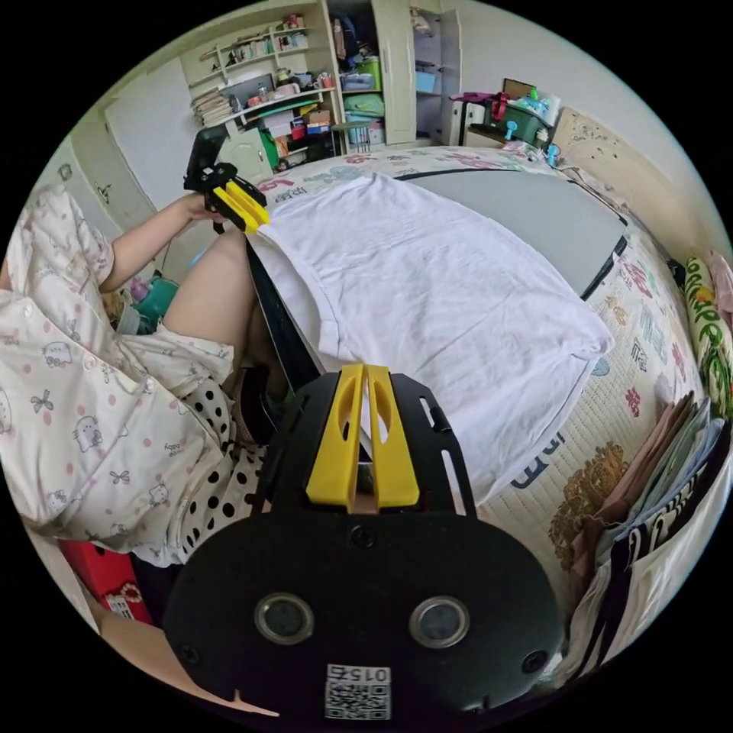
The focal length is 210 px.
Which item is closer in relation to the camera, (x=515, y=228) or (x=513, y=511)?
(x=513, y=511)

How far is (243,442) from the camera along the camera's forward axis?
0.44 metres

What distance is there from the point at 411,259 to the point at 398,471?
37.8 centimetres

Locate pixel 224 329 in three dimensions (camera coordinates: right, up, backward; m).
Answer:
(-0.335, 0.103, -0.452)

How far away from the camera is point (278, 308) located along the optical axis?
1.141 feet

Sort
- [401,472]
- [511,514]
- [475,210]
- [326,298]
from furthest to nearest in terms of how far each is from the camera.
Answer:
[475,210] > [326,298] > [511,514] > [401,472]

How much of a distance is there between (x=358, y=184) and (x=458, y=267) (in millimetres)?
483

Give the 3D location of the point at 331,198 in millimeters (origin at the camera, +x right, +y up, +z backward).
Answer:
(-92, 498, -497)

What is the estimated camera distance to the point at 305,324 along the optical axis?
0.32m

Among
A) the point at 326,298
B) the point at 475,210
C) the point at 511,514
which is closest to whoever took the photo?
the point at 511,514

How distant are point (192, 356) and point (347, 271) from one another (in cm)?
37.1

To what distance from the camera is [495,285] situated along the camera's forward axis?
31.2 centimetres

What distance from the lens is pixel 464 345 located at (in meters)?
0.28

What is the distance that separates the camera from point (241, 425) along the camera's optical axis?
47.4 centimetres

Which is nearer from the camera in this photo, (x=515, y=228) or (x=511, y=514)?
(x=511, y=514)

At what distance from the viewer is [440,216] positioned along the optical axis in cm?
40.3

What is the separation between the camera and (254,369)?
0.62m

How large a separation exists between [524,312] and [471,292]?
9.8 centimetres

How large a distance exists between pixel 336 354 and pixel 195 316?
1.267ft

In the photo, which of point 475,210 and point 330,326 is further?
point 475,210

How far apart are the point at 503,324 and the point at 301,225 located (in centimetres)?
49.2

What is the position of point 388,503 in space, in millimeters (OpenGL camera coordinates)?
(7, -40, -58)

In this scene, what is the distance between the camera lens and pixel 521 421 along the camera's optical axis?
0.23 meters
